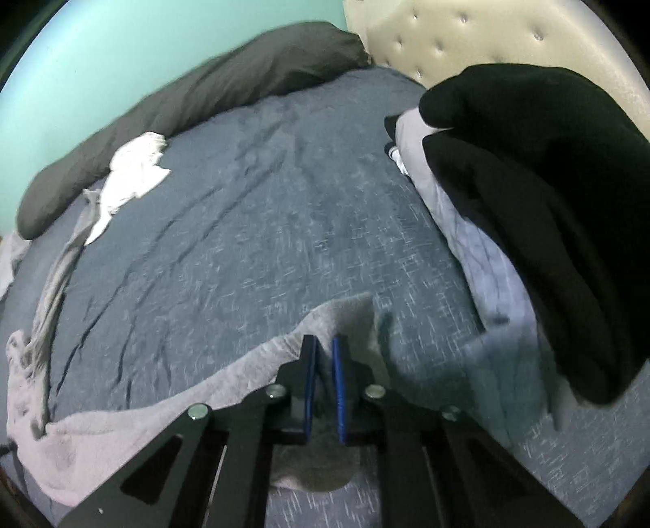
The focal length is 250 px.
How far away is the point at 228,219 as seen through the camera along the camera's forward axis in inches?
13.20

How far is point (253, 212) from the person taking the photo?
1.093 feet

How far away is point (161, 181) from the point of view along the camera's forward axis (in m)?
0.475

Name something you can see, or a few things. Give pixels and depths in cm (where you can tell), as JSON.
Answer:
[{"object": "white cloth", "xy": [134, 171], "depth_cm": 54.4}, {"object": "dark bolster", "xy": [202, 94], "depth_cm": 57.7}, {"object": "tufted headboard", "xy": [466, 32]}]

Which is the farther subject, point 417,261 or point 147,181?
point 147,181

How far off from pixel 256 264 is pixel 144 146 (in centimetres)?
75.6

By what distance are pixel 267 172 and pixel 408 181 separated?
229 mm

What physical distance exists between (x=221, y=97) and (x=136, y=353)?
78.3 centimetres

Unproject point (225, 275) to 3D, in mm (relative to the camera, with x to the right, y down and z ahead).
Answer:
(-116, -6, 280)

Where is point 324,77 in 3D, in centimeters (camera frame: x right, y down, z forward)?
(0.4, -66.3, 61.7)

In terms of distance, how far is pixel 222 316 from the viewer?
0.817 ft

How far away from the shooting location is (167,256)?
32.0cm

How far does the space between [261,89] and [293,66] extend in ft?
0.427

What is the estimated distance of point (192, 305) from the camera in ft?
0.872

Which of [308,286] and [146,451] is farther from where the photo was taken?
[308,286]

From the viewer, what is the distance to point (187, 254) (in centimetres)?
31.3

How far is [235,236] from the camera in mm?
313
